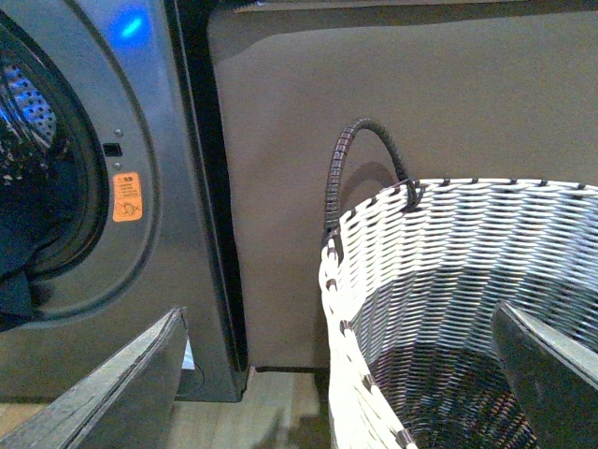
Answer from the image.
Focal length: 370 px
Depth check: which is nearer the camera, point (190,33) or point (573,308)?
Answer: point (190,33)
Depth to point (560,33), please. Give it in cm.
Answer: 34.6 cm
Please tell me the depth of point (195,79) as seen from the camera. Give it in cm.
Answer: 38.3 cm
